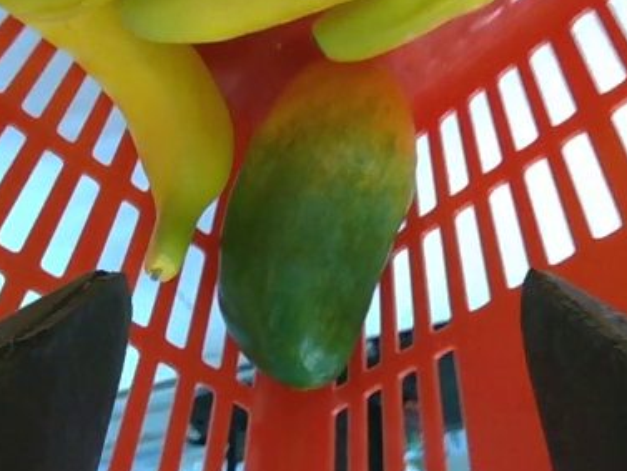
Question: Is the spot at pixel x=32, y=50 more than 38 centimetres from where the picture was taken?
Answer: No.

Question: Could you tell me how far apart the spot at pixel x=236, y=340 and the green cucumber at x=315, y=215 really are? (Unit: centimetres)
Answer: Straight line: 5.1 centimetres.

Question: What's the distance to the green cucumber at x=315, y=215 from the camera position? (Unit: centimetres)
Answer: That's 22.8 centimetres.

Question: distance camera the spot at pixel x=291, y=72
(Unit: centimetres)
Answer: Close to 26.5 centimetres.

